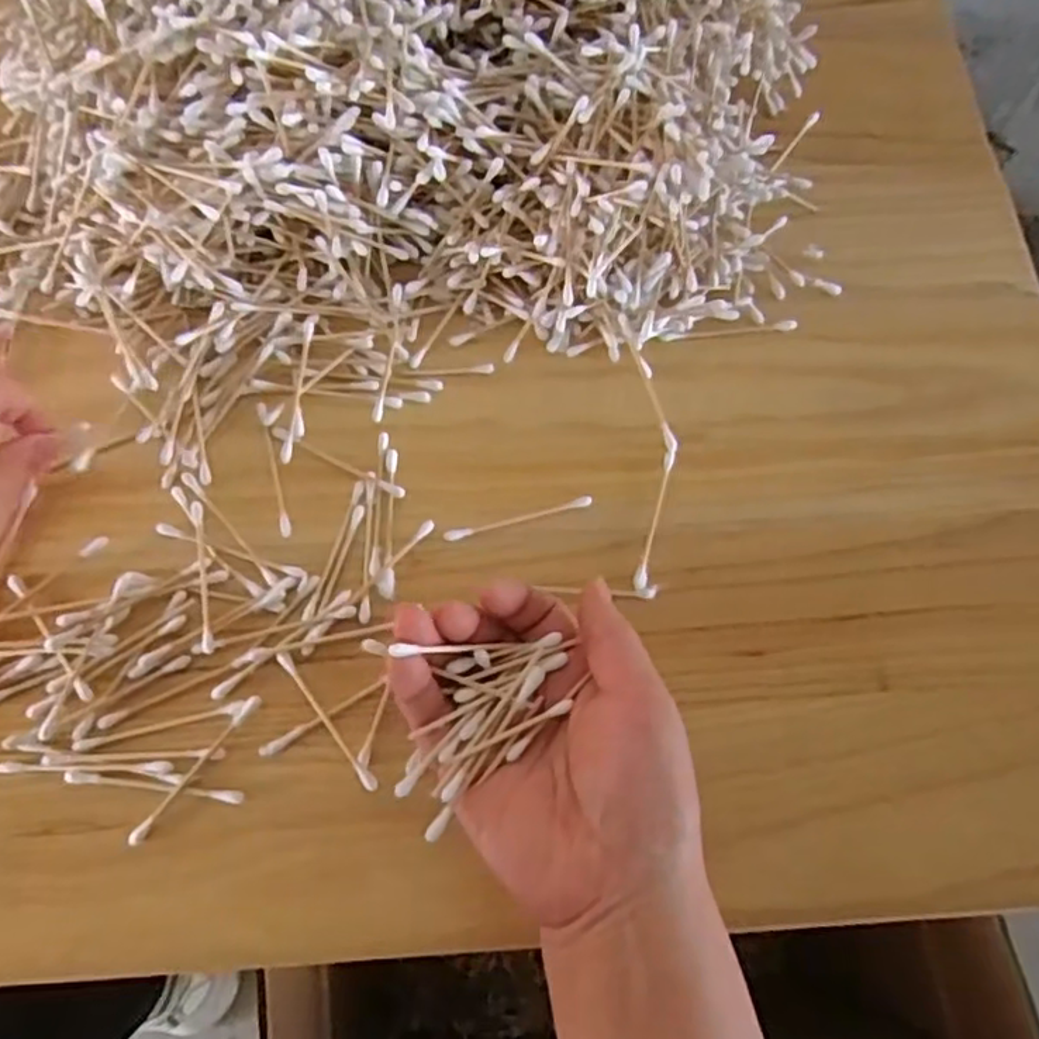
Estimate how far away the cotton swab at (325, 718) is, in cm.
34.2
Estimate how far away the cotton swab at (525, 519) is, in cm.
38.0
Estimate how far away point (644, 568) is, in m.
0.379
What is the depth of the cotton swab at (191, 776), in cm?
33.3
